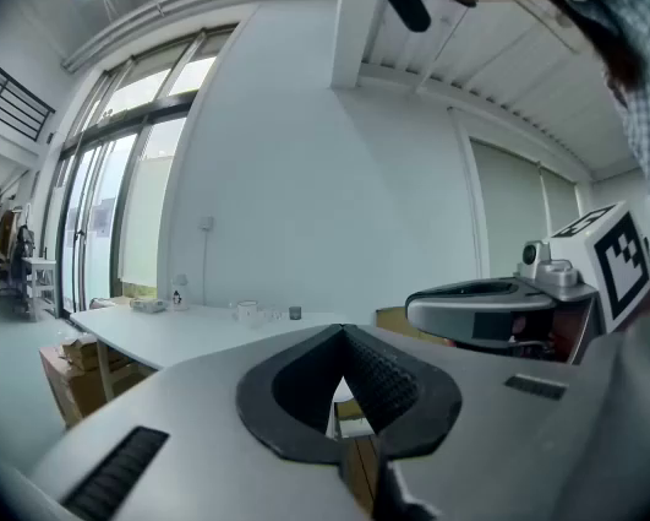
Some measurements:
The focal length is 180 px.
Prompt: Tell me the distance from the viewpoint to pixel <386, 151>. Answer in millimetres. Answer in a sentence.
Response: Pixel <386, 151> is at a depth of 1074 millimeters.

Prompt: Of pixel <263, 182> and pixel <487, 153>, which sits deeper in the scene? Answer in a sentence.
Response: Of the two, pixel <263, 182> and pixel <487, 153>, the farther is pixel <487, 153>.

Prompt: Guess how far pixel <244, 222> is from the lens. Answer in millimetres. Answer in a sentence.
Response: Measured from the camera, pixel <244, 222> is 1040 millimeters away.

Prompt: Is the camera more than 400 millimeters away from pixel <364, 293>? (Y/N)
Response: Y.

